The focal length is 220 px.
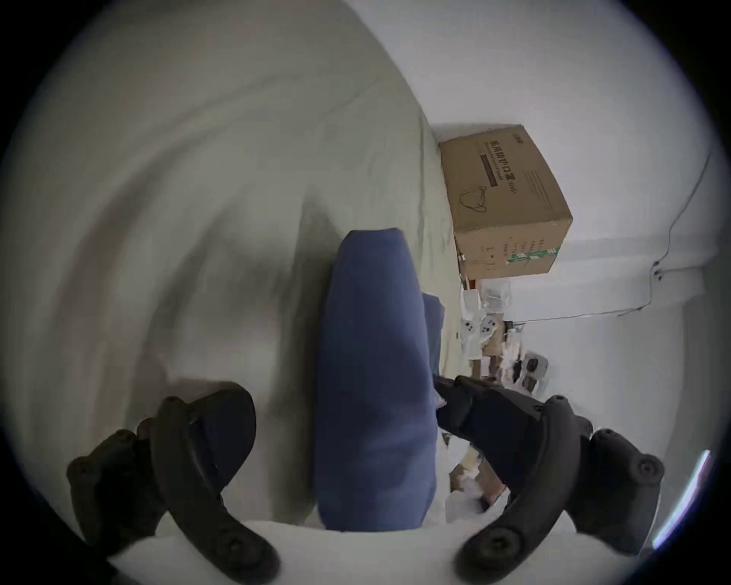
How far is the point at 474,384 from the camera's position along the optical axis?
15.7 centimetres

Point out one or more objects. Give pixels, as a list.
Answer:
- shirt (371, 376)

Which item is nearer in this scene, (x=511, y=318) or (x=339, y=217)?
(x=339, y=217)

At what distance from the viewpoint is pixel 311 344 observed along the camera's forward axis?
0.121 m

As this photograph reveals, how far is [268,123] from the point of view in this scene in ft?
0.319

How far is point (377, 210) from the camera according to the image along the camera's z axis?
0.206 metres

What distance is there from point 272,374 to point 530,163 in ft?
3.691

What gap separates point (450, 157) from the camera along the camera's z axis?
0.879 meters

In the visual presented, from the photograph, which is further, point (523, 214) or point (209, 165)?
point (523, 214)

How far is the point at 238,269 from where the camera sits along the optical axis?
8.6 cm

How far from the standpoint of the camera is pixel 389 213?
9.03 inches

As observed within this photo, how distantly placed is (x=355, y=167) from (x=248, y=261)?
0.463ft

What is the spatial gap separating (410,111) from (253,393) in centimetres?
72.7

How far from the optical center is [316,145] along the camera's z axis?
134 mm

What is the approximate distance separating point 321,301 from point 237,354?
6.2 cm

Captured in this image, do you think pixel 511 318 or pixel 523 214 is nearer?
pixel 523 214

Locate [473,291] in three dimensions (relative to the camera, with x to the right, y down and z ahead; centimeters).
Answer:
(44.7, -0.6, 82.8)

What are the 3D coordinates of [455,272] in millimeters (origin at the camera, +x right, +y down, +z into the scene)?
(289, -67, 657)
